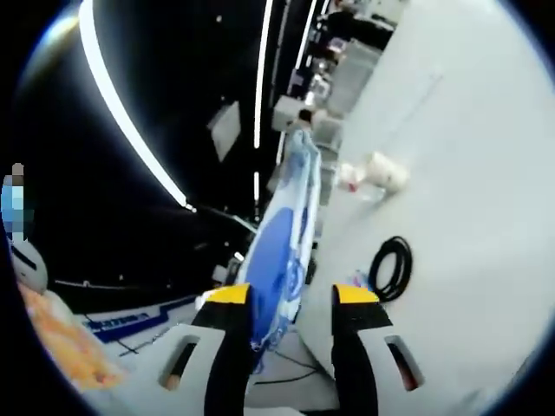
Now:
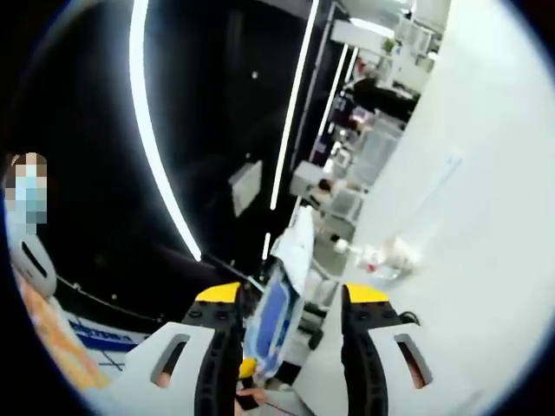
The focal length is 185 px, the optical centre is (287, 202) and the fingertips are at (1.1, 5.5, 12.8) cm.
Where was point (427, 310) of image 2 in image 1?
[418, 235]
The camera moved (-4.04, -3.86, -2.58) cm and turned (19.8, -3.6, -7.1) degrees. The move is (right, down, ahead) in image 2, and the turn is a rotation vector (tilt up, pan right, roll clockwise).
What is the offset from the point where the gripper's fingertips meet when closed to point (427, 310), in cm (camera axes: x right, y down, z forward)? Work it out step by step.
Match in image 1: (418, 235)
Lens distortion: too large to triangulate
Depth ≈ 20.5 cm
Right of the camera ≈ 23.6 cm
Down from the camera ≈ 18.4 cm
From the fingertips = (right, down, depth) − fingertips = (23.6, 18.4, 20.5) − (1.1, 5.5, 12.8) = (22.5, 12.9, 7.7) cm
Between the fingers? no
